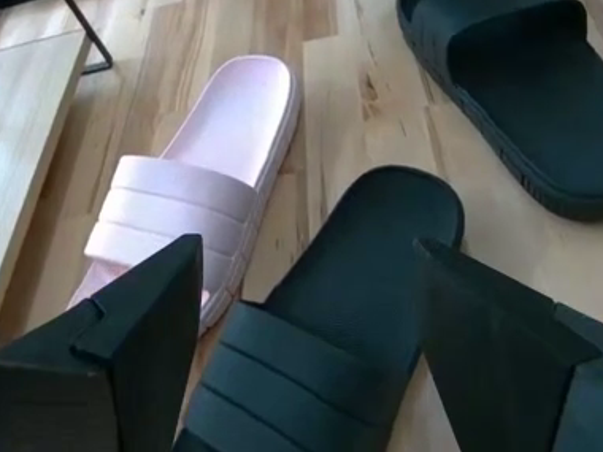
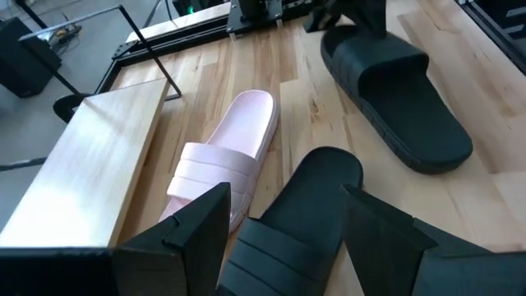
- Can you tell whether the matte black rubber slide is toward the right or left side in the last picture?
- right
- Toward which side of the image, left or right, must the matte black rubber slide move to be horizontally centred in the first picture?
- left
